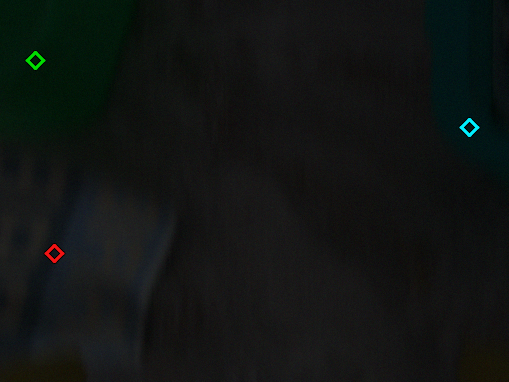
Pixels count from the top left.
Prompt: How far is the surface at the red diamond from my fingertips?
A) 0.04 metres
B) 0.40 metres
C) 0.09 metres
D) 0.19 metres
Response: D

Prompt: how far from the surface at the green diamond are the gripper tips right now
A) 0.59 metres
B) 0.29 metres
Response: B

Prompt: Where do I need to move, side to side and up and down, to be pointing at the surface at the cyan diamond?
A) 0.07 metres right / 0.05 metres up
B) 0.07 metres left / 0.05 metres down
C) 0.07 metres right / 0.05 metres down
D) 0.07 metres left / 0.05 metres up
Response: A

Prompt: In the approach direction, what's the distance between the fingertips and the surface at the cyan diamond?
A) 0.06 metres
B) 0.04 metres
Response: A

